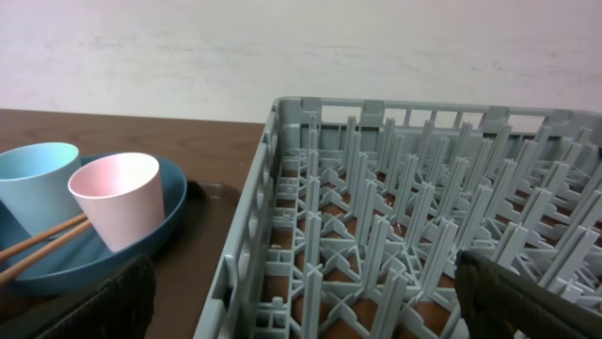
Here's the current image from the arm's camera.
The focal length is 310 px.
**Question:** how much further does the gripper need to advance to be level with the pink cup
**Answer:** 6.1 inches

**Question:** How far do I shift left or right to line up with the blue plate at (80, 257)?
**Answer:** left by 8.6 inches

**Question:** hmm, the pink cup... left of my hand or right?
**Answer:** left

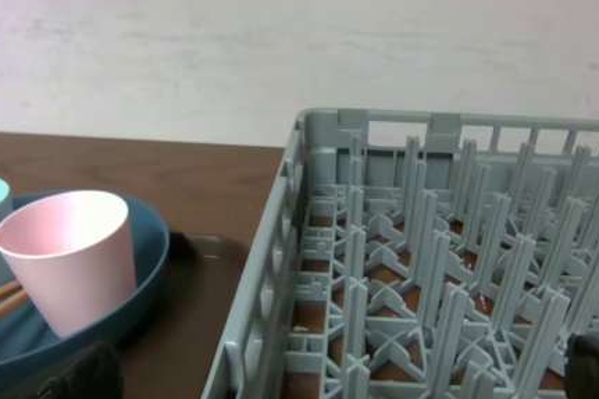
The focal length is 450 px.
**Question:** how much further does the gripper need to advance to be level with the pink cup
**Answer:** 5.8 inches

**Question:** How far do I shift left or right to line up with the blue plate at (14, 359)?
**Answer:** left by 6.7 inches

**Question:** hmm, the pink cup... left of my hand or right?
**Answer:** left

